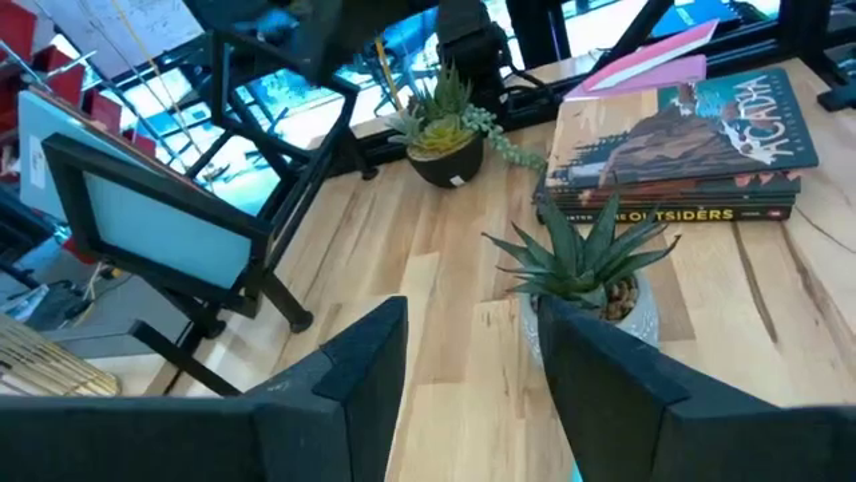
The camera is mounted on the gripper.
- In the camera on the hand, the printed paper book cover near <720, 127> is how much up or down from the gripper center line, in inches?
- Measured in the wrist cam image, the printed paper book cover near <720, 127>'s vertical distance from the end effector's aim line is 0.8 inches up.
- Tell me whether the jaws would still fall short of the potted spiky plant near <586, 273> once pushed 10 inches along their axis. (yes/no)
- No.
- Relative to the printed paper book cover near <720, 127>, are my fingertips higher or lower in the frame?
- In the frame, the fingertips appear lower than the printed paper book cover near <720, 127>.
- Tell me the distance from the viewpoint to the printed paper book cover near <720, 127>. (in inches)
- The depth of the printed paper book cover near <720, 127> is 16.1 inches.
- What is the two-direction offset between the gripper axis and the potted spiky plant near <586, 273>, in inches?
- In the gripper's frame, pointing the fingers straight at the potted spiky plant near <586, 273> calls for a shift of 3.6 inches right and 2.4 inches down.
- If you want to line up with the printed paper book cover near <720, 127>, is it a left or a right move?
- To line up with the printed paper book cover near <720, 127>, the gripper must shift right.
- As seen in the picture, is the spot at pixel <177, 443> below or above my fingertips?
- In the picture, the spot at pixel <177, 443> is below the fingertips.
